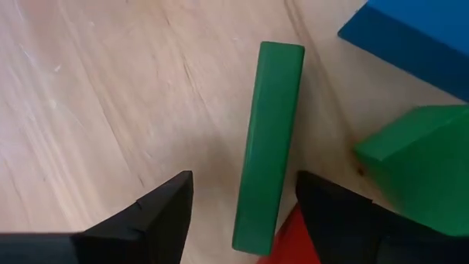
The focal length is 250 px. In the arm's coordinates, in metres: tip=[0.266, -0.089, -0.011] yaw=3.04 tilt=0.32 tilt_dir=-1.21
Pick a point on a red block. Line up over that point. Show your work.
Red block: pixel (284, 252)
Going straight down, the gripper lands at: (246, 185)
Error right in the image ≈ 0.016 m
Error up in the image ≈ -0.027 m
Image right, in the arm's axes = (cos(yaw), sin(yaw)) = (cos(3.04), sin(3.04)) = (-0.995, 0.101)
Image up, in the arm's axes = (-sin(yaw), cos(yaw)) = (-0.101, -0.995)
Move = error right × image right + error up × image up = 0.016 × (-0.995, 0.101) + (-0.027) × (-0.101, -0.995) = (-0.013, 0.028) m
Goal = tip + move = (0.266, -0.089) + (-0.013, 0.028) = (0.253, -0.061) m
Length of the move = √((-0.013)² + 0.028²) = 0.031 m
Lined up already (within 0.02 m)? 0.031 ≥ 0.02, so no
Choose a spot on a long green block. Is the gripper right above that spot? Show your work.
Long green block: pixel (268, 139)
Going straight down, the gripper lands at: (246, 185)
Error right in the image ≈ 0.008 m
Error up in the image ≈ 0.022 m
Image right, in the arm's axes = (cos(yaw), sin(yaw)) = (cos(3.04), sin(3.04)) = (-0.995, 0.101)
Image up, in the arm's axes = (-sin(yaw), cos(yaw)) = (-0.101, -0.995)
Move = error right × image right + error up × image up = 0.008 × (-0.995, 0.101) + 0.022 × (-0.101, -0.995) = (-0.010, -0.021) m
Goal = tip + move = (0.266, -0.089) + (-0.010, -0.021) = (0.256, -0.110) m
Length of the move = √((-0.010)² + (-0.021)²) = 0.023 m
Lined up (within 0.02 m)? 0.023 ≥ 0.02, so no
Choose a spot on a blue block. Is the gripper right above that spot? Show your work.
Blue block: pixel (415, 35)
Going straight down, the gripper lands at: (246, 185)
Error right in the image ≈ 0.046 m
Error up in the image ≈ 0.051 m
Image right, in the arm's axes = (cos(yaw), sin(yaw)) = (cos(3.04), sin(3.04)) = (-0.995, 0.101)
Image up, in the arm's axes = (-sin(yaw), cos(yaw)) = (-0.101, -0.995)
Move = error right × image right + error up × image up = 0.046 × (-0.995, 0.101) + 0.051 × (-0.101, -0.995) = (-0.051, -0.046) m
Goal = tip + move = (0.266, -0.089) + (-0.051, -0.046) = (0.215, -0.135) m
Length of the move = √((-0.051)² + (-0.046)²) = 0.069 m
Lined up (within 0.02 m)? 0.069 ≥ 0.02, so no
